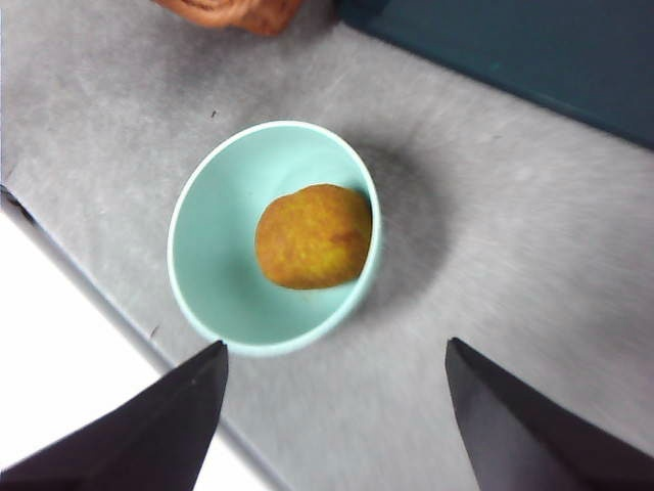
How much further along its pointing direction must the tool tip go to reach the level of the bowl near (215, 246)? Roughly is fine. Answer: 15 centimeters
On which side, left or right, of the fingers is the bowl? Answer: Left
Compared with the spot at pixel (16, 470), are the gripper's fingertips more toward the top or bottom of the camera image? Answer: Top
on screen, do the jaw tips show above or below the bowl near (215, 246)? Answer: Below
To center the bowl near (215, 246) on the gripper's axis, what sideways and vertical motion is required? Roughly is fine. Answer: Left: 7 centimeters; down: 3 centimeters
